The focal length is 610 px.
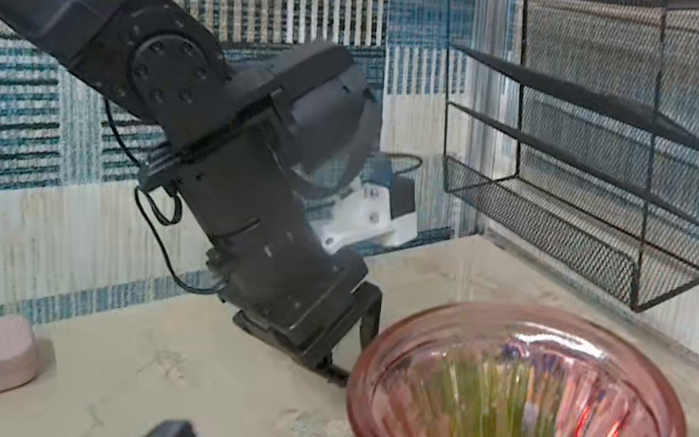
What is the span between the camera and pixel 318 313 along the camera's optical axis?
0.411 metres

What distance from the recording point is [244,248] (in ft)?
1.309

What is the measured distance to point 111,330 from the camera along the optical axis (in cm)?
65.7

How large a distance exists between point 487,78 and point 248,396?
506mm

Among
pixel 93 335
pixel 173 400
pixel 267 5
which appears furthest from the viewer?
pixel 267 5

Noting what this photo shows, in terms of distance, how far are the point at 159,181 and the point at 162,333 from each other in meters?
0.296

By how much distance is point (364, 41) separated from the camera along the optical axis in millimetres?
786

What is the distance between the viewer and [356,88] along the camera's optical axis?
0.396 meters

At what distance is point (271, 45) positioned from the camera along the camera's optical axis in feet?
2.433

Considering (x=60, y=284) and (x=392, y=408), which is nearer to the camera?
(x=392, y=408)

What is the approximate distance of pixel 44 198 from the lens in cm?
70.9

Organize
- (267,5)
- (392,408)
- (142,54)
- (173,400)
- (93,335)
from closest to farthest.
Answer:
(392,408) < (142,54) < (173,400) < (93,335) < (267,5)

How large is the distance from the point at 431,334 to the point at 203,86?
0.651 feet

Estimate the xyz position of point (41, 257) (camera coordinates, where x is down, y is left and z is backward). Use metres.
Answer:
(0.029, 0.299, -0.727)

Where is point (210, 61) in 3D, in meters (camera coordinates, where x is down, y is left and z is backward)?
(-0.081, 0.072, -0.349)

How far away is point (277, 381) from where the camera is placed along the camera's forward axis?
0.578m

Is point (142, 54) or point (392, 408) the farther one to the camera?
point (142, 54)

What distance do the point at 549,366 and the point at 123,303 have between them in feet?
2.102

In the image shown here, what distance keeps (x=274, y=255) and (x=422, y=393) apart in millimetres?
207

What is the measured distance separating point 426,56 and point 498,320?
2.142 feet

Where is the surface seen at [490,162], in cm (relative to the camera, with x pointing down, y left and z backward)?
(-7.6, -20.9, -87.5)

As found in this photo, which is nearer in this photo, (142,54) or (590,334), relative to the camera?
(590,334)

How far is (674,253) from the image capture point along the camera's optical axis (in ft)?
1.947
